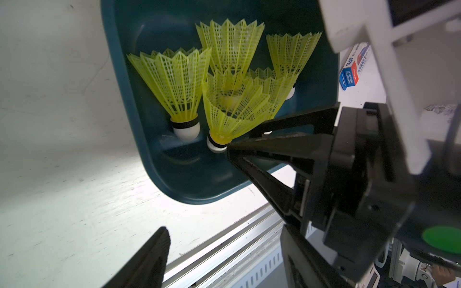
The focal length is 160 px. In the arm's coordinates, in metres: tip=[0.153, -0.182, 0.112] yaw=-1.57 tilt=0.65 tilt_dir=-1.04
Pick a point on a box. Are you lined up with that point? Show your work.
Box: pixel (349, 74)
Where the gripper would land if it went straight down: (203, 206)
Error right in the picture: about 0.360 m
Error up in the picture: about 0.142 m
Picture right, in the arm's axes = (cos(yaw), sin(yaw)) = (cos(-1.57), sin(-1.57)) = (0.001, -1.000)
Picture up, in the arm's axes = (-sin(yaw), cos(yaw)) = (1.000, 0.001)
Move = error right * picture right + error up * picture up = 0.360 * (0.001, -1.000) + 0.142 * (1.000, 0.001) = (0.142, -0.360) m
Target = tip + move = (0.153, -0.182) + (0.142, -0.360) = (0.295, -0.542) m
Distance to move = sqrt(0.142^2 + (-0.360)^2) = 0.387 m
Lined up (within 0.02 m)? 0.387 >= 0.02, so no
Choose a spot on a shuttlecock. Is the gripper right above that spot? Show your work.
Shuttlecock: pixel (172, 72)
Where the gripper would land if it went straight down: (203, 206)
Error right in the picture: about -0.013 m
Error up in the picture: about 0.094 m
Picture right, in the arm's axes = (cos(yaw), sin(yaw)) = (cos(-1.57), sin(-1.57)) = (0.001, -1.000)
Picture up, in the arm's axes = (-sin(yaw), cos(yaw)) = (1.000, 0.001)
Move = error right * picture right + error up * picture up = -0.013 * (0.001, -1.000) + 0.094 * (1.000, 0.001) = (0.094, 0.013) m
Target = tip + move = (0.153, -0.182) + (0.094, 0.013) = (0.247, -0.169) m
Distance to move = sqrt(0.094^2 + 0.013^2) = 0.095 m
Lined up (within 0.02 m)? 0.095 >= 0.02, so no
